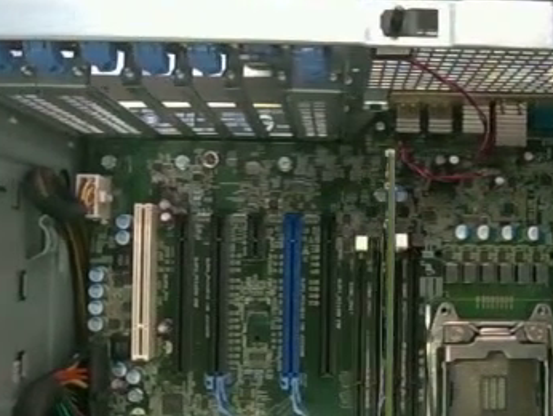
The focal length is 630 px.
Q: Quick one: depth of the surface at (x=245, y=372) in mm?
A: 356 mm
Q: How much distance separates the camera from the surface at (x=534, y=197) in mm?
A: 349 mm
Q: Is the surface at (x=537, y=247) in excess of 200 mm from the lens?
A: yes
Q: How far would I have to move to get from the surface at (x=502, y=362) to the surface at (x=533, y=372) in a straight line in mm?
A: 19 mm
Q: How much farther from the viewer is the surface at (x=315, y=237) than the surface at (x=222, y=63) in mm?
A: 102 mm
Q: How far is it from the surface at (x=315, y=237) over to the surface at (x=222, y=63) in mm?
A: 133 mm
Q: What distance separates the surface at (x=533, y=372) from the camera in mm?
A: 337 mm
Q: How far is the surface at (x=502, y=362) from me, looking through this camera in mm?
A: 339 mm
